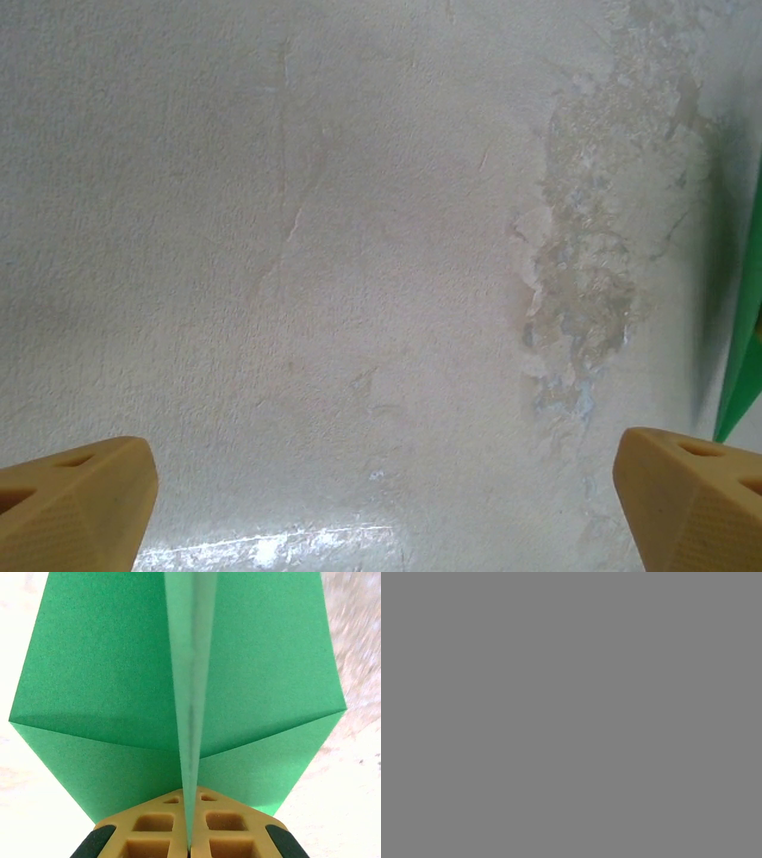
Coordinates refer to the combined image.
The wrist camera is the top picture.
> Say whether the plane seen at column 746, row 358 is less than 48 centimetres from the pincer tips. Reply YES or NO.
YES
